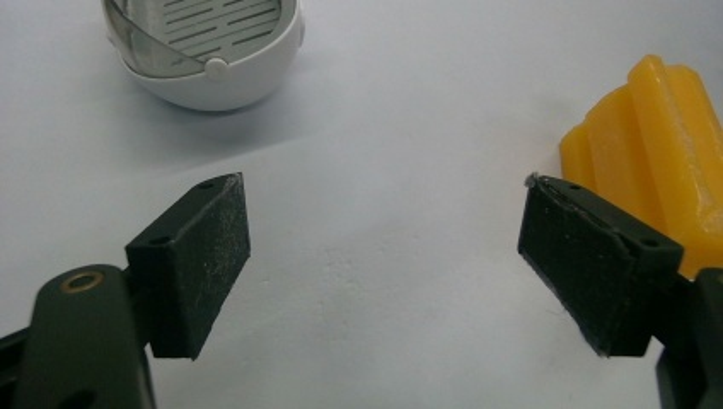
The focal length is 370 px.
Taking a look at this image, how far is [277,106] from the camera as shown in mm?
213

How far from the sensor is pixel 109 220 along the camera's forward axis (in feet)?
0.527

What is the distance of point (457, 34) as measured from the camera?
0.937 feet

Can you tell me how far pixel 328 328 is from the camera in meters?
0.153

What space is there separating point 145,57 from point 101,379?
15.6 cm

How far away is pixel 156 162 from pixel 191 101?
0.035 metres

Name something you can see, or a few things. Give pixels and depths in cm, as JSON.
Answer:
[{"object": "dish", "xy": [208, 46], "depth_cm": 18.5}, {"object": "block", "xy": [662, 149], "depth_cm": 15.5}]

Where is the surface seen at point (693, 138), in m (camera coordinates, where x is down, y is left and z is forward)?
(-0.028, -0.138, 0.153)

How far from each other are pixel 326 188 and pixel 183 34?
0.109 metres

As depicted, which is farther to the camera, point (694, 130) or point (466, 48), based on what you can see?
point (466, 48)

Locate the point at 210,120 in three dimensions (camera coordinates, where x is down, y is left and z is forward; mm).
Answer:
(-46, 82, 199)

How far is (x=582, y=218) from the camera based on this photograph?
82 mm

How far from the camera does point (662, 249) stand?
0.224 feet

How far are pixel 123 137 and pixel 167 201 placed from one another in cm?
4.6

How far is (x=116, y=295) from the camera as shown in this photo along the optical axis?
65 millimetres

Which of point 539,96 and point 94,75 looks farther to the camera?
point 539,96

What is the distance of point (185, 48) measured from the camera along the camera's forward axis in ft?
0.610

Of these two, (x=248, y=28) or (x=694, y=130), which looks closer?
(x=694, y=130)
